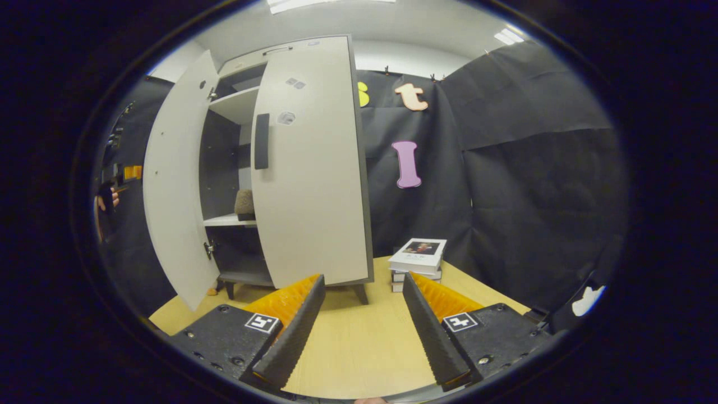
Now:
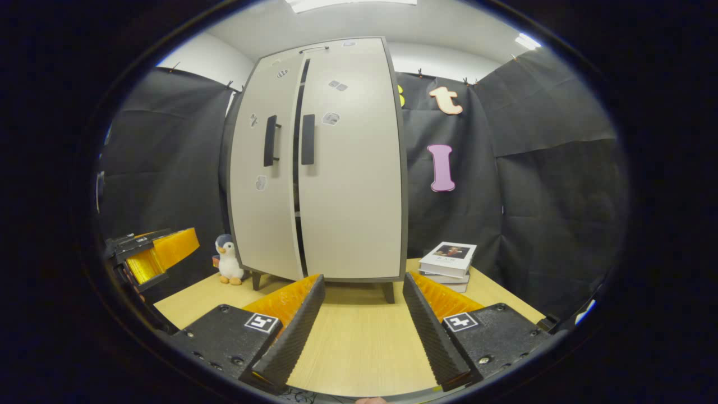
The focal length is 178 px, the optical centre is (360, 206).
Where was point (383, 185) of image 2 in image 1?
[342, 185]
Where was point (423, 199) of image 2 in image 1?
[389, 196]
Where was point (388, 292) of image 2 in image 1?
[360, 293]
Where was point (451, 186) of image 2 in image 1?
[417, 182]
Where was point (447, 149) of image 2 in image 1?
[412, 145]
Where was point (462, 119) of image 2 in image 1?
[428, 115]
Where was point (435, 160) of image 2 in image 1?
[400, 156]
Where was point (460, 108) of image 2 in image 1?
[425, 103]
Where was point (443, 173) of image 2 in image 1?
[409, 169]
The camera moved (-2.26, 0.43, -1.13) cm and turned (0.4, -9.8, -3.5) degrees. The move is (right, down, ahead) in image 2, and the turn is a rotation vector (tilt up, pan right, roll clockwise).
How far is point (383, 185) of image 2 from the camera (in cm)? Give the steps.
Same point in image 1: (342, 185)
Lens distortion: small
With the camera's turn undone = (342, 185) rotated by (-0.4, 9.8, 3.5) degrees = (374, 186)
Shift in x = 374 - 383 = -9 px, too small to triangulate
Depth ~ 40.1 cm
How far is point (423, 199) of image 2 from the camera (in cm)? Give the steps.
Same point in image 1: (389, 196)
Lens distortion: small
With the camera's turn undone = (389, 196) rotated by (-0.4, 9.8, 3.5) degrees = (422, 200)
Shift in x = 422 - 423 = -1 px, too small to triangulate
Depth ~ 91.2 cm
